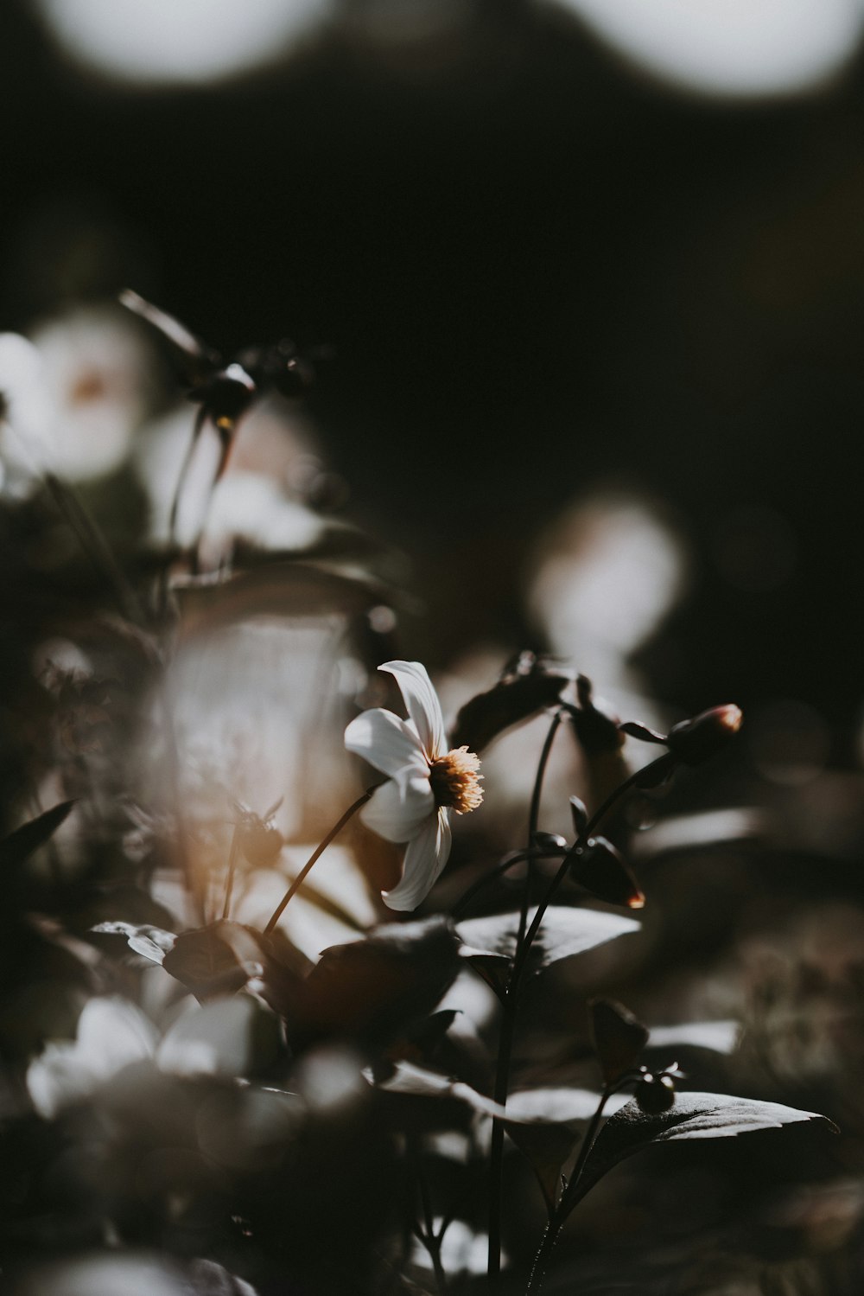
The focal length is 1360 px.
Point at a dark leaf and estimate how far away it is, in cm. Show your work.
Location: (677, 1127)
Edge pixels: (563, 1195), (815, 1112)
Apparent size = √((815 - 563)² + (1195 - 1112)²) = 265 px
True size ≈ 7.3 cm
Distance from the camera = focal length × true size / apparent size = 1360 × 7.3 / 265 = 37.5 cm
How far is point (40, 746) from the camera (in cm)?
52.6
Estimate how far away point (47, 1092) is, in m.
0.448
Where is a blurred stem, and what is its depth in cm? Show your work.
Location: (511, 1018)
Edge pixels: (491, 1283), (557, 711)
Apparent size = √((557 - 491)² + (1283 - 711)²) = 576 px
True size ≈ 15.9 cm
Distance from the camera = focal length × true size / apparent size = 1360 × 15.9 / 576 = 37.5 cm
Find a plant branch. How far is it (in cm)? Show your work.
Location: (315, 858)
Edge pixels: (264, 935), (368, 788)
Apparent size = √((368 - 264)² + (935 - 788)²) = 180 px
True size ≈ 4.8 cm
Distance from the camera = focal length × true size / apparent size = 1360 × 4.8 / 180 = 36.3 cm
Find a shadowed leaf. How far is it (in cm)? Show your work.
Location: (550, 934)
Edge pixels: (461, 937), (638, 928)
Apparent size = √((638 - 461)² + (937 - 928)²) = 177 px
True size ≈ 5.2 cm
Distance from the camera = focal length × true size / apparent size = 1360 × 5.2 / 177 = 40.0 cm
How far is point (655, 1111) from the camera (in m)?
0.373
